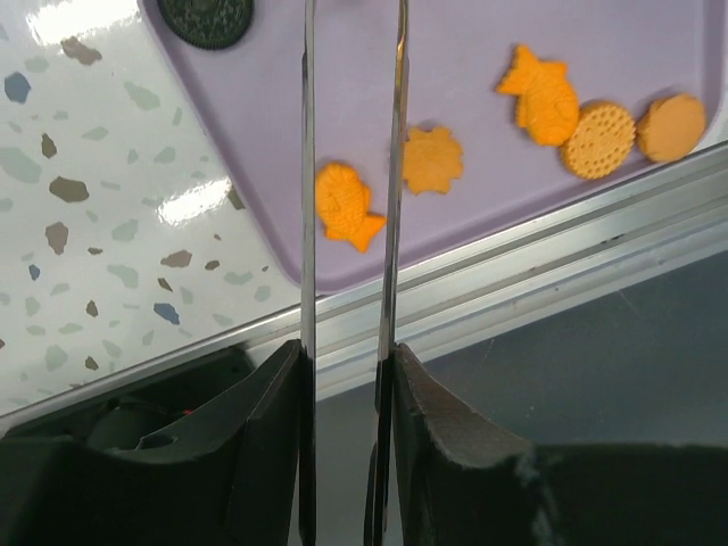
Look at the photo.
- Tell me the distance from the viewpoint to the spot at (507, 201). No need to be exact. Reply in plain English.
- Seen from the camera, the spot at (507, 201) lies at a depth of 306 mm.
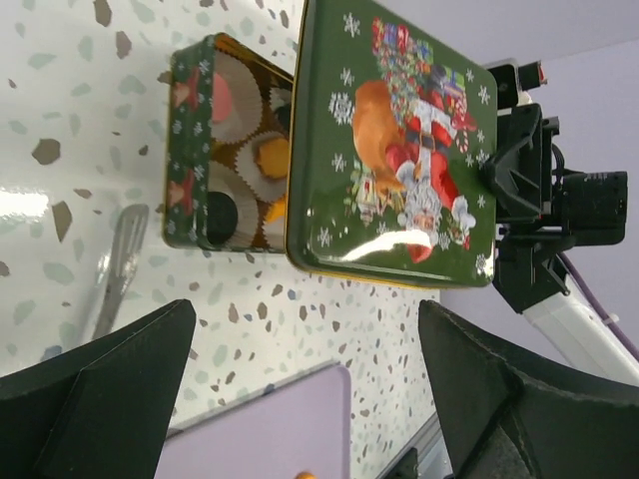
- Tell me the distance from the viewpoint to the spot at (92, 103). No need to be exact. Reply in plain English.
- Seen from the camera, the spot at (92, 103) lies at a depth of 272 mm.
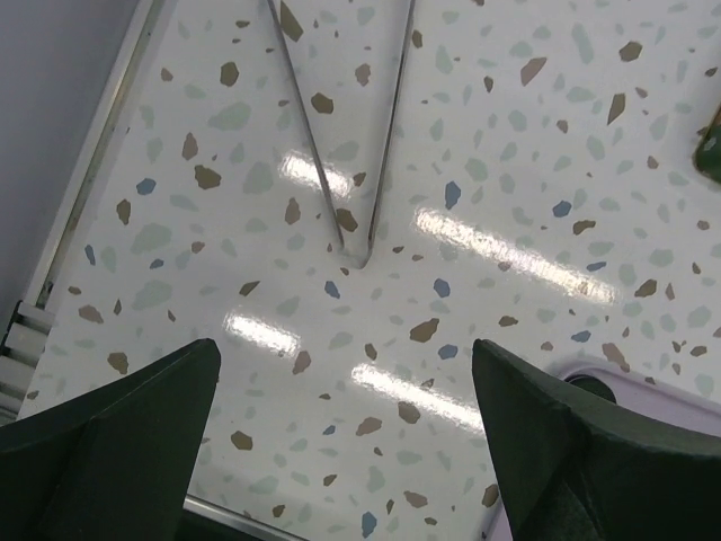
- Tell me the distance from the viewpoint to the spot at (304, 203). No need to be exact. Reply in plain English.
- Seen from the camera, the spot at (304, 203) lies at a depth of 344 mm.
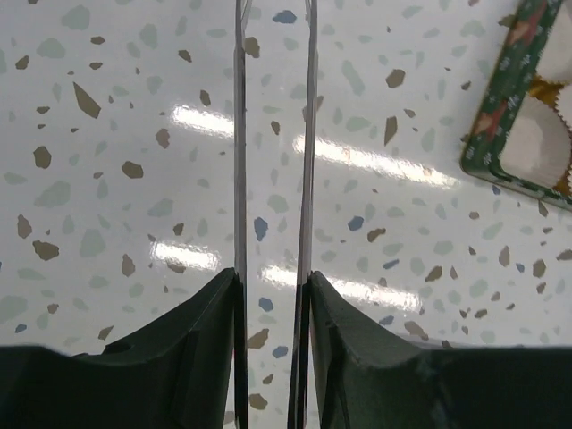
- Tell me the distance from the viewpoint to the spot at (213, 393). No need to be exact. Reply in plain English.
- Seen from the camera, the spot at (213, 393) lies at a depth of 92 mm.
